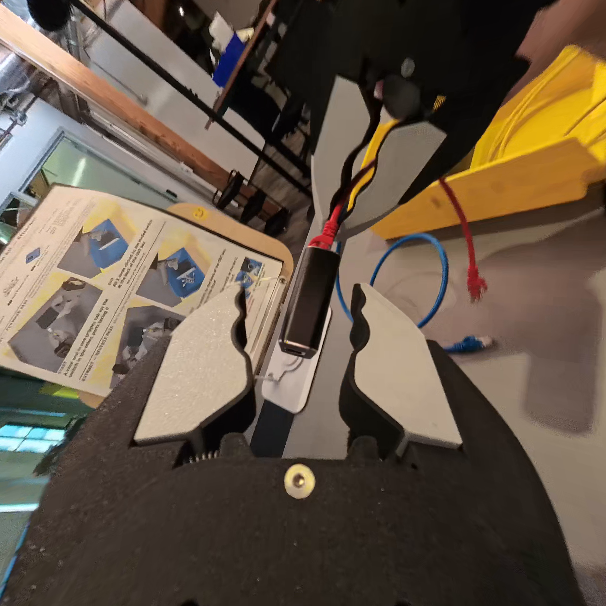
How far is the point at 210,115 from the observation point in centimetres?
167.4

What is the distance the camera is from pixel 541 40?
0.123 meters

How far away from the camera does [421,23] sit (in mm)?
107

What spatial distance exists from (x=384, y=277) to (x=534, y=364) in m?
0.243

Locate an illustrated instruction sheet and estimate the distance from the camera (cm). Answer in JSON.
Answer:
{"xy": [115, 278], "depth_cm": 37.9}

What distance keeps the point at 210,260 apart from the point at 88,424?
1.275ft

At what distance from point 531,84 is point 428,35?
0.395m

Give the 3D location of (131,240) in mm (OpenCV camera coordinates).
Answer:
(-266, -96, 395)

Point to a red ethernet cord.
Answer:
(331, 226)

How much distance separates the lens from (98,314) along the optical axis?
1.195 feet

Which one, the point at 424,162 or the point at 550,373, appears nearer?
the point at 424,162

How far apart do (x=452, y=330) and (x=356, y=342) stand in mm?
280

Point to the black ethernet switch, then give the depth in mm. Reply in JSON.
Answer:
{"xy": [310, 300], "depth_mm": 135}

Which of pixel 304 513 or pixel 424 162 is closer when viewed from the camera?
pixel 304 513

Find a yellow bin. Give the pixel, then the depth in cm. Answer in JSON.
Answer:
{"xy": [524, 164], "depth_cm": 25.6}

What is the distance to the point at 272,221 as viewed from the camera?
9.613 feet

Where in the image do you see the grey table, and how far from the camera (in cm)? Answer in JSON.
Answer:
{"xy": [524, 328], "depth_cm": 27.3}

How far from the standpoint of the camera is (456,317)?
1.090 feet

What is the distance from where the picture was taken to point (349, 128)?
143mm

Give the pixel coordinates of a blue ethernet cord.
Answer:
[444,278]

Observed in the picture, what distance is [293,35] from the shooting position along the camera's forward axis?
1156 mm

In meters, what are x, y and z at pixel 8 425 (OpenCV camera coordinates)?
(-5.420, 2.266, 4.687)
